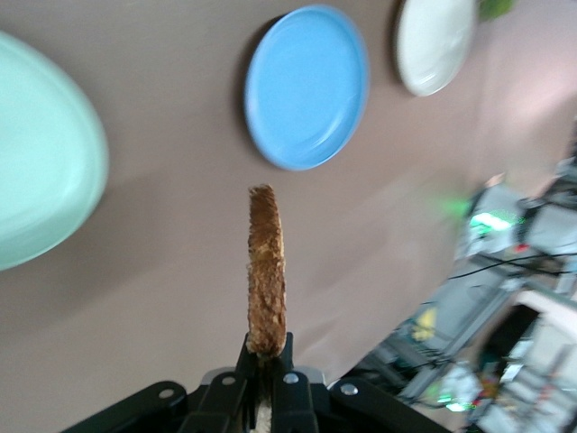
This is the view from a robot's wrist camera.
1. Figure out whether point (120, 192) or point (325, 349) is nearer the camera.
Point (120, 192).
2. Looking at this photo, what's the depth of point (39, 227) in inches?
About 13.0 inches.
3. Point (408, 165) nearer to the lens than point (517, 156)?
Yep.
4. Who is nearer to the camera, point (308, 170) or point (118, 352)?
Point (118, 352).
